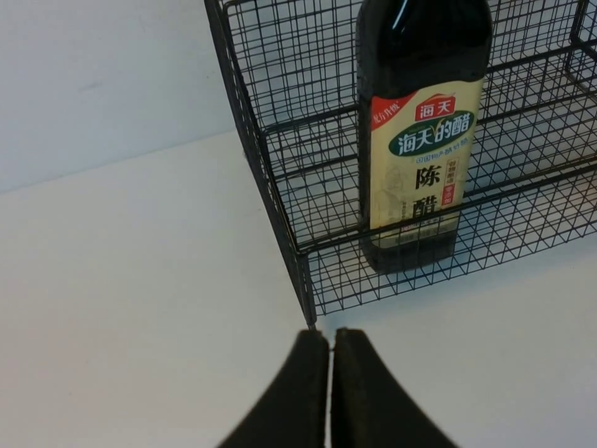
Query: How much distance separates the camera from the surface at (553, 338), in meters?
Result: 0.398 m
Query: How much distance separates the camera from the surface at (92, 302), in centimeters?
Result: 45.9 cm
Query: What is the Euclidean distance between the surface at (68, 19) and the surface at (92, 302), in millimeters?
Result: 230 mm
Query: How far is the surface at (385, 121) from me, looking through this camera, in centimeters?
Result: 30.4 cm
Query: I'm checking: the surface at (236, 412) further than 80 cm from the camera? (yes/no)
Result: No
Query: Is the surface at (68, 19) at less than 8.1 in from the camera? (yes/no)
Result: No
